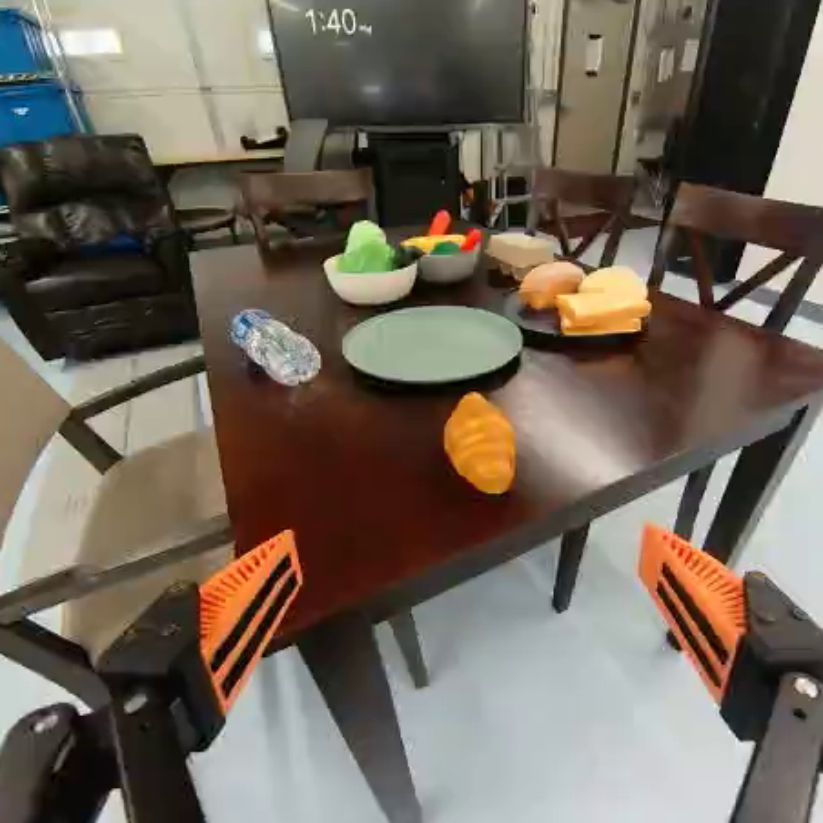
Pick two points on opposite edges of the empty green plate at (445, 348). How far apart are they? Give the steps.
Actual size: about 24.6 cm
Edge pixels: (343, 348), (521, 348)
Size in pixels = 521 - 343 = 178 px
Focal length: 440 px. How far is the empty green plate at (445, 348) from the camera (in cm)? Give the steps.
Depth = focal length * actual size / size in pixels = 440 * 24.6 / 178 = 60.8 cm
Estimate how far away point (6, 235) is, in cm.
250.0
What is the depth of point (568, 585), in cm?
100.0
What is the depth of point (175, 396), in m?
1.838
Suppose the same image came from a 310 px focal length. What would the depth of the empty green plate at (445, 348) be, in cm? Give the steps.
Depth = focal length * actual size / size in pixels = 310 * 24.6 / 178 = 42.8 cm
